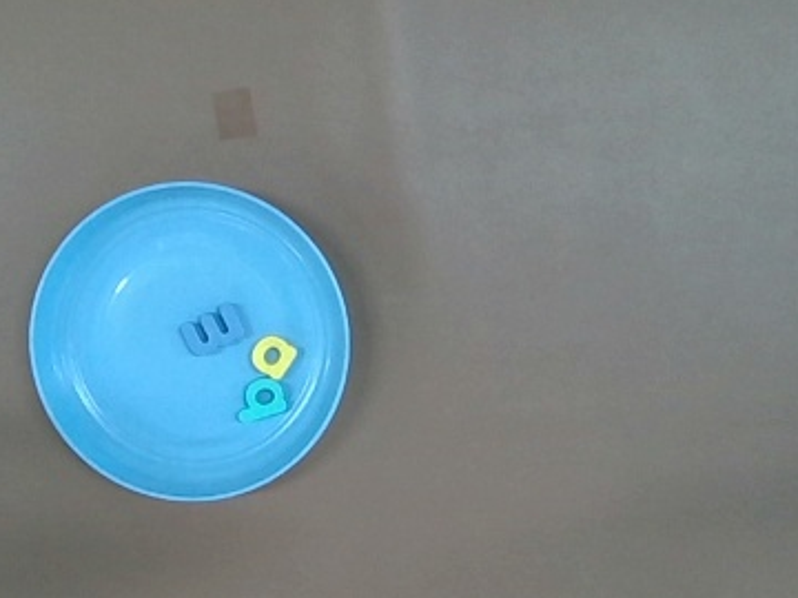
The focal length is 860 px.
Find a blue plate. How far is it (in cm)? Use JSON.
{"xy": [116, 408], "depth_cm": 55.5}
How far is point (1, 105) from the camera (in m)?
0.541
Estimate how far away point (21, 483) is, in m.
0.569
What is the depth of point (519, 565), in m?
0.568
